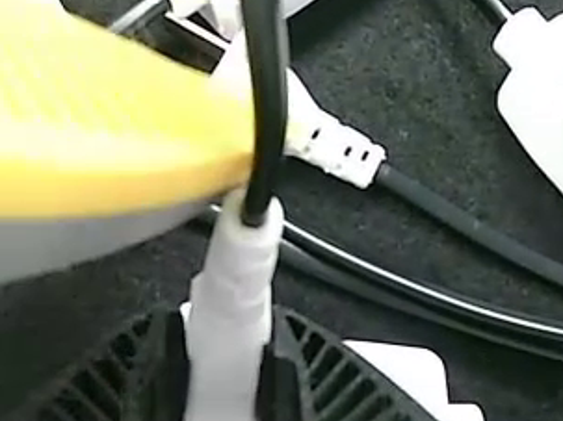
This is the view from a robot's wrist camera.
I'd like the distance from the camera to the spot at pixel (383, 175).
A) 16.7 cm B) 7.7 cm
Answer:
A
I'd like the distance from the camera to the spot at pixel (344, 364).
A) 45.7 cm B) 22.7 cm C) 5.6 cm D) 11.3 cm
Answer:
D
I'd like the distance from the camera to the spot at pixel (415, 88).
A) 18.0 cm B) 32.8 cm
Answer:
A
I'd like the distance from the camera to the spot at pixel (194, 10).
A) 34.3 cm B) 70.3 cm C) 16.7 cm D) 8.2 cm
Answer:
C
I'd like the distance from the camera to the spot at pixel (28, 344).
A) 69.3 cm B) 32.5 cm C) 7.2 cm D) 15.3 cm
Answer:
D
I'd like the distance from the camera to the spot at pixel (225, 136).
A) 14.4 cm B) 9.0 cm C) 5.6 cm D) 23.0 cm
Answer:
B
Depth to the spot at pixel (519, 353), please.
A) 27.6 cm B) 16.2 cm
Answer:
B
